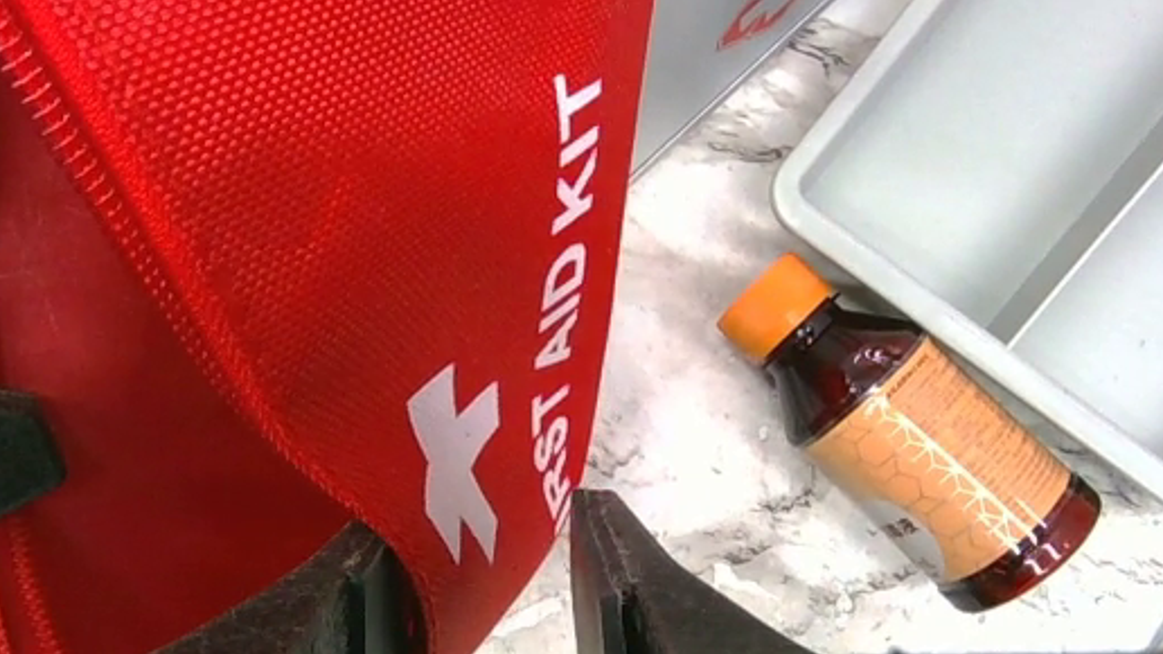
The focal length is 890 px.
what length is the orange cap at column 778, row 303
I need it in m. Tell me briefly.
About 0.027 m, I think.

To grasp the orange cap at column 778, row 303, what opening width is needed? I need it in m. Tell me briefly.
Best guess: 0.015 m.

